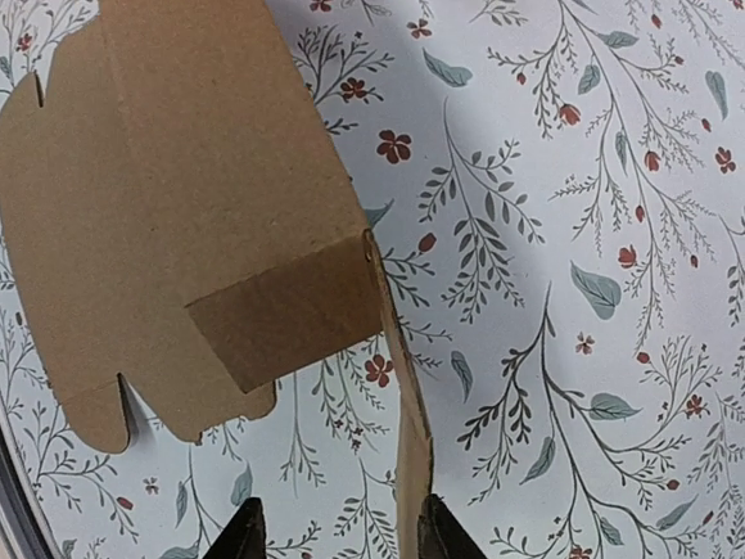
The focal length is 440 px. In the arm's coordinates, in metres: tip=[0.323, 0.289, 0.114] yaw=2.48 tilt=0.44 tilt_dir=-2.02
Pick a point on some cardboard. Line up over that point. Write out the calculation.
Cardboard: at (195, 255)
Going straight down, the gripper lands at: (362, 402)
Gap right in the picture ≈ -0.034 m
Gap up in the picture ≈ 0.062 m
Picture right, in the arm's axes = (cos(yaw), sin(yaw)) = (cos(2.48), sin(2.48)) = (-0.789, 0.614)
Picture up, in the arm's axes = (-sin(yaw), cos(yaw)) = (-0.614, -0.789)
Move = gap right × picture right + gap up × picture up = -0.034 × (-0.789, 0.614) + 0.062 × (-0.614, -0.789) = (-0.011, -0.070) m
Target = tip + move = (0.323, 0.289) + (-0.011, -0.070) = (0.312, 0.219) m
Distance to move = √((-0.011)² + (-0.070)²) = 0.071 m
Lined up to begin with (within 0.02 m)? 0.071 ≥ 0.02, so no
